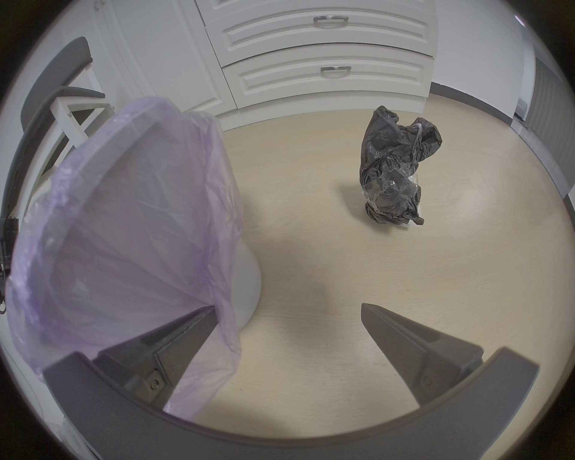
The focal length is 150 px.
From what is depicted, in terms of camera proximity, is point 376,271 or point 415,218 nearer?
point 415,218

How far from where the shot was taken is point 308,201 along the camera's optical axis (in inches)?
11.98

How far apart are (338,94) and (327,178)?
442 millimetres

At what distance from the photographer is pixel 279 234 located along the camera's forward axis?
0.280 metres

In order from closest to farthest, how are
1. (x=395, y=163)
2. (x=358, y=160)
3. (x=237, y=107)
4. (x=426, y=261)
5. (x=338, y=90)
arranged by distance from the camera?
(x=395, y=163) < (x=426, y=261) < (x=358, y=160) < (x=338, y=90) < (x=237, y=107)

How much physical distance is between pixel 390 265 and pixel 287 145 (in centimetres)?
41.2

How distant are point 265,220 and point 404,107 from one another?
739 mm

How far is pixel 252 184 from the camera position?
36.9 cm

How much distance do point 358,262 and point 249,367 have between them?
0.226m

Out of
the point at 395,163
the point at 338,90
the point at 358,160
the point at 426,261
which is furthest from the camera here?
the point at 338,90

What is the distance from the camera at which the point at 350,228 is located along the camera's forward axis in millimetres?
256

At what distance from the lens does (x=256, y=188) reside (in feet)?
1.169

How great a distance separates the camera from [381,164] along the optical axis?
0.158 m

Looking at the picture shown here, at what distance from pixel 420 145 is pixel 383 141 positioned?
0.158 ft

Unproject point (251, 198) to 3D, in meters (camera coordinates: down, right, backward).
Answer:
(-0.072, -0.081, -0.344)

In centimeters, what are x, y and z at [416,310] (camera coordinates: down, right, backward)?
(11.5, 18.4, -16.8)

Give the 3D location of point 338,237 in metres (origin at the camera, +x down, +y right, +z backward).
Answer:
(0.012, 0.085, -0.253)

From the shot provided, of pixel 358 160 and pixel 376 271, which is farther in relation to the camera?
pixel 358 160

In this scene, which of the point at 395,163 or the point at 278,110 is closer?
the point at 395,163

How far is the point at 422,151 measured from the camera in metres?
0.135

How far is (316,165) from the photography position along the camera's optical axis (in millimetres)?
357

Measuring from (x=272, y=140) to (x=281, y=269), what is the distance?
0.422 metres

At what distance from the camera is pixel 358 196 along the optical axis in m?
0.285
